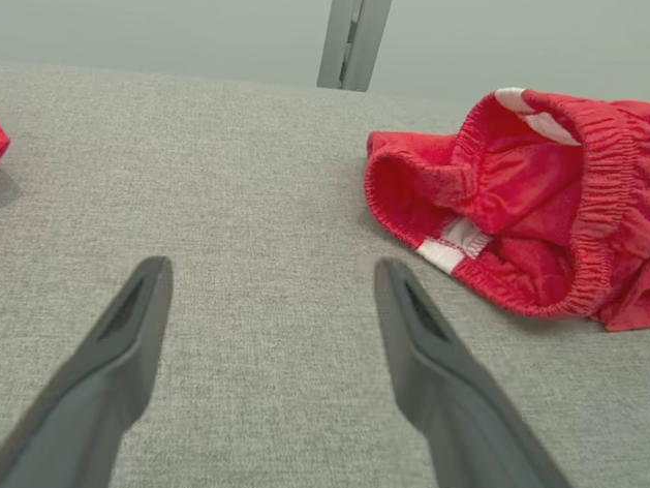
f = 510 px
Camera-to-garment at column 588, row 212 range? 21.5 cm
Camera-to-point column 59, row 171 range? 25.3 cm
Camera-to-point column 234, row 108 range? 35.8 cm
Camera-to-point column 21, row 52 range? 61.1 cm
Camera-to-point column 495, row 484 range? 6.5 cm
